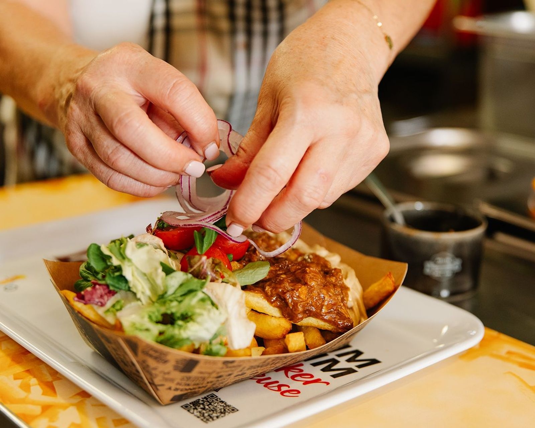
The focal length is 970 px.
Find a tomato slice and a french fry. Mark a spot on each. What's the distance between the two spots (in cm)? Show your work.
Tomato slice: pixel (208, 254), depth ≈ 50.5 cm
French fry: pixel (87, 310), depth ≈ 46.7 cm
Offset in the image plane ≈ 6.2 cm
Depth offset = 50.5 - 46.7 = 3.8 cm
Distance = sqrt(offset in the image plane^2 + depth offset^2) = sqrt(6.2^2 + 3.8^2) = 7.3 cm
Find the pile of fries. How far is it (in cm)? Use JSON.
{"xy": [267, 326], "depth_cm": 49.3}
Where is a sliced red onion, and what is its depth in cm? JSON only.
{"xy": [217, 203], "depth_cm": 54.0}
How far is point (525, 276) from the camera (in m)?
0.63
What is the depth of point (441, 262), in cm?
59.9
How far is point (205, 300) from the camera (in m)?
0.45
